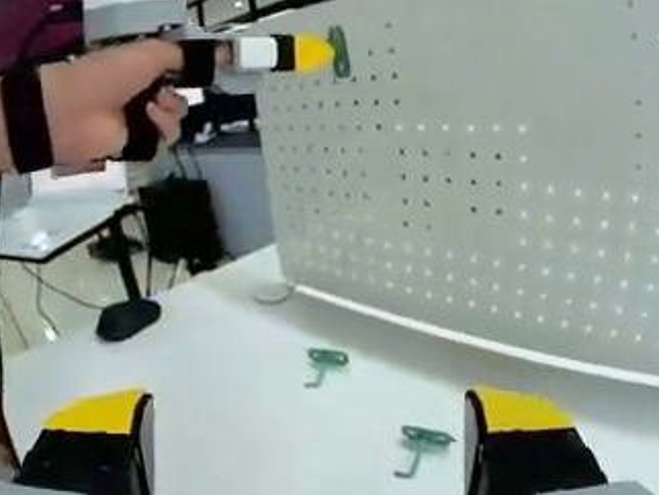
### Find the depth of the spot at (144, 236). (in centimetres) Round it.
about 317 cm

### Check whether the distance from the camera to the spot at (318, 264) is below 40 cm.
no

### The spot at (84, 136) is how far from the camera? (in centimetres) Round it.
about 21 cm

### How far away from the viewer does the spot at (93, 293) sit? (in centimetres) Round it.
about 252 cm

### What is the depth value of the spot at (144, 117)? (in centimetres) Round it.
about 24 cm

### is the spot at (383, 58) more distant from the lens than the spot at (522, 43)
yes

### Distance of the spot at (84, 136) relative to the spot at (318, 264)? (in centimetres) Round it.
about 39 cm

